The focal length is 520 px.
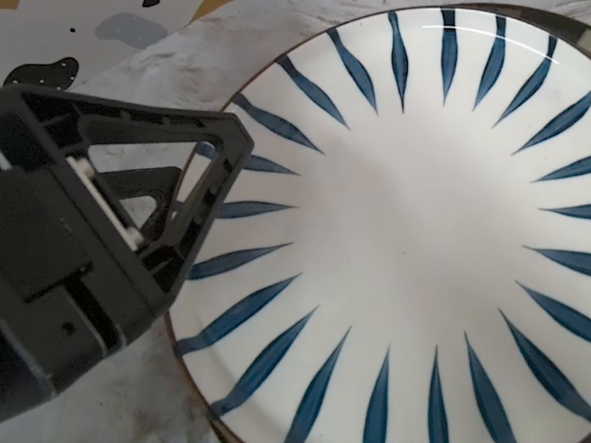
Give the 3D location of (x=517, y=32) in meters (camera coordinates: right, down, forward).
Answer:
(0.103, -0.083, 0.217)

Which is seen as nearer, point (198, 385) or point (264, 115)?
point (198, 385)

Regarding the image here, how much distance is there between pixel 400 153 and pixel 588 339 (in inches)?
4.35

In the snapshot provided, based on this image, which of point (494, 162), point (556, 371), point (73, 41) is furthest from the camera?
point (73, 41)

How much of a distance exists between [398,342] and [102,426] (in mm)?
129

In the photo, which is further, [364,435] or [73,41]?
[73,41]

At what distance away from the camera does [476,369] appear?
178 millimetres

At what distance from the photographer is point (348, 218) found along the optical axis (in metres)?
0.226

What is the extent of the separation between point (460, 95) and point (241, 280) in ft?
0.403

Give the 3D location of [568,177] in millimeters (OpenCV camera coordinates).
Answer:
(113, -17, 192)

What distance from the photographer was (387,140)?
23.7 cm

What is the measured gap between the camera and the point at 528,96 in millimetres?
211

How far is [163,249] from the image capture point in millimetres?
163

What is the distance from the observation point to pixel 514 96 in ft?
0.706

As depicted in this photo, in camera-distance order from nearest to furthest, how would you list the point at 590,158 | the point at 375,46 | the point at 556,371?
the point at 556,371, the point at 590,158, the point at 375,46

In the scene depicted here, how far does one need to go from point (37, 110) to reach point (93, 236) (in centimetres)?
3.7

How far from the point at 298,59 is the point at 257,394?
14.1cm

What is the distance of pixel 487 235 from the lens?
20.1cm

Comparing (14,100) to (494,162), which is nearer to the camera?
(14,100)

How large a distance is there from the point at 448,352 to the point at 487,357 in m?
0.014

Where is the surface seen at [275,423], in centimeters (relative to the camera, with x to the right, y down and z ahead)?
(-0.3, 6.2, 18.4)

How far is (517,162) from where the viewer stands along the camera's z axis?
0.208 meters

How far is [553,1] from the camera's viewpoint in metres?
0.260
